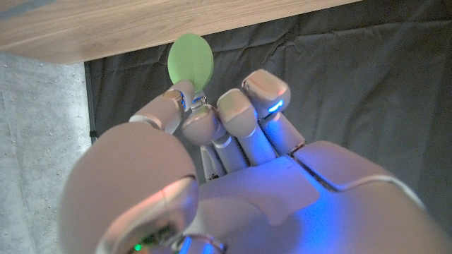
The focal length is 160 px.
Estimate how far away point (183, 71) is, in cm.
12.2
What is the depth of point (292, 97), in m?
0.486
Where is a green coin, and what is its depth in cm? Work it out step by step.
Position in the image: (191, 56)
Edges: (169, 52), (212, 69)
Size in the image = sqrt((212 - 169)**2 + (69 - 52)**2) = 46 px
Real size ~ 3.7 cm
Distance = focal length * real size / size in the image = 160 * 3.7 / 46 = 12.9 cm
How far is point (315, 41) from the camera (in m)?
0.450
